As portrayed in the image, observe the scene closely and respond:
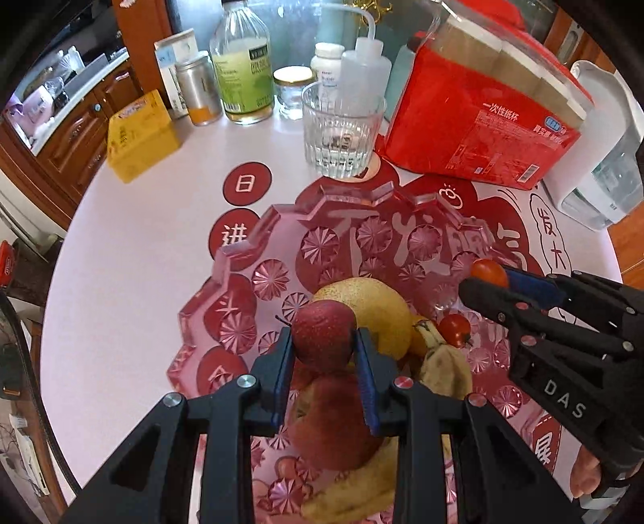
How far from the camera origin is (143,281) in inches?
8.18

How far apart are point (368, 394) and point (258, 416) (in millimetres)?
38

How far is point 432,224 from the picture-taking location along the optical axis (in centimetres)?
17.8

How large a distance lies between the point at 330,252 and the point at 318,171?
124mm

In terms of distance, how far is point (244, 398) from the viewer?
71 mm

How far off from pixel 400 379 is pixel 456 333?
115 mm

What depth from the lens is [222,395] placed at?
6.9 cm

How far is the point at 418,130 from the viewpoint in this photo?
0.208 meters

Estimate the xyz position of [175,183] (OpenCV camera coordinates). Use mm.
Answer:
(-177, -110, 252)

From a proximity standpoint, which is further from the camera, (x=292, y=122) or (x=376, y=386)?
(x=292, y=122)

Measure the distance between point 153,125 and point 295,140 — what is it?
201mm

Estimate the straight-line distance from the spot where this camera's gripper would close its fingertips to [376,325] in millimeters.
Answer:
35

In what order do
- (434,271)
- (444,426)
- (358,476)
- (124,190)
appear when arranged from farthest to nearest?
(124,190)
(434,271)
(358,476)
(444,426)

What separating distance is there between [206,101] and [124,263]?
243mm

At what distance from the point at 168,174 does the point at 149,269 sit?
13.1 cm

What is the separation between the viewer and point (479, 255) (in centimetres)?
17.2

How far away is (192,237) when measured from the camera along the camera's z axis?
0.227m

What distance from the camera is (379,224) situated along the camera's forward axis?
0.182 meters

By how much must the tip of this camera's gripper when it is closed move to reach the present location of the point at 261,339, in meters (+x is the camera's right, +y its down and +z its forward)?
(-0.041, 0.012, 0.036)

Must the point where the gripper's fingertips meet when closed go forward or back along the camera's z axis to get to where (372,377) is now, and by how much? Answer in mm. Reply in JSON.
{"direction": "back", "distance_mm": 48}

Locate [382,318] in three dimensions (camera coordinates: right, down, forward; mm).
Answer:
(37, 27, 142)

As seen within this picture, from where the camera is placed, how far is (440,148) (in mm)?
221

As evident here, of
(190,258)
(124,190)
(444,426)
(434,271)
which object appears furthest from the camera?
(124,190)

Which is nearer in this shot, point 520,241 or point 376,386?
point 376,386

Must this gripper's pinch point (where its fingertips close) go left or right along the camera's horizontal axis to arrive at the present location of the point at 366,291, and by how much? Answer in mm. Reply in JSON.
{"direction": "right", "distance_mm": 28}

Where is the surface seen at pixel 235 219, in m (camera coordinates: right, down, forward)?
(-0.086, -0.054, 0.236)

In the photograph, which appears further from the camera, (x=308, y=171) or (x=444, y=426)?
(x=308, y=171)
